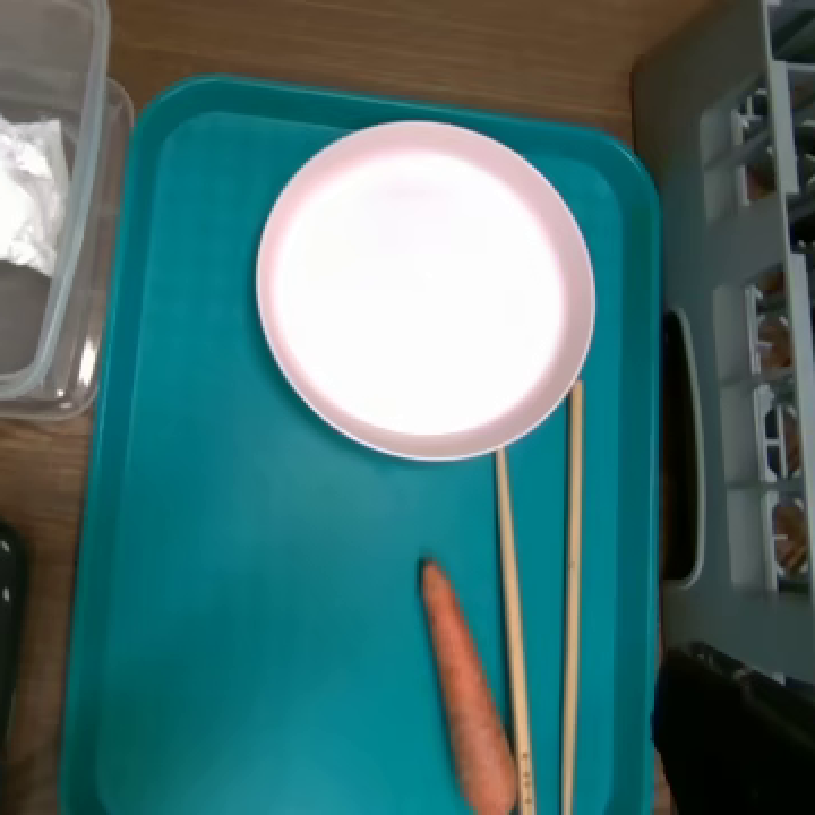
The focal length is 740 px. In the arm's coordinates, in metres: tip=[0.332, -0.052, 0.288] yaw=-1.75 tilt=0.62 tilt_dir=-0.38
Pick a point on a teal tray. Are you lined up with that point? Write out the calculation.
Teal tray: pixel (252, 705)
Spot straight below the gripper: (224, 555)
Offset right in the picture ≈ 0.016 m
Offset up in the picture ≈ -0.074 m
Picture right, in the arm's axes = (cos(yaw), sin(yaw)) = (cos(-1.75), sin(-1.75)) = (-0.178, -0.984)
Picture up, in the arm's axes = (-sin(yaw), cos(yaw)) = (0.984, -0.178)
Move = offset right × picture right + offset up × picture up = 0.016 × (-0.178, -0.984) + (-0.074) × (0.984, -0.178) = (-0.076, -0.003) m
New position = tip + move = (0.332, -0.052) + (-0.076, -0.003) = (0.256, -0.055) m
Length of the move = √((-0.076)² + (-0.003)²) = 0.076 m
Lined up (within 0.02 m)? 0.076 ≥ 0.02, so no
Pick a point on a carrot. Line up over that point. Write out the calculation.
Carrot: pixel (474, 723)
Spot straight below the gripper: (224, 555)
Offset right in the picture ≈ 0.123 m
Offset up in the picture ≈ -0.080 m
Picture right, in the arm's axes = (cos(yaw), sin(yaw)) = (cos(-1.75), sin(-1.75)) = (-0.178, -0.984)
Picture up, in the arm's axes = (-sin(yaw), cos(yaw)) = (0.984, -0.178)
Move = offset right × picture right + offset up × picture up = 0.123 × (-0.178, -0.984) + (-0.080) × (0.984, -0.178) = (-0.101, -0.107) m
New position = tip + move = (0.332, -0.052) + (-0.101, -0.107) = (0.231, -0.159) m
Length of the move = √((-0.101)² + (-0.107)²) = 0.147 m
Lined up before the move (within 0.02 m)? 0.147 ≥ 0.02, so no
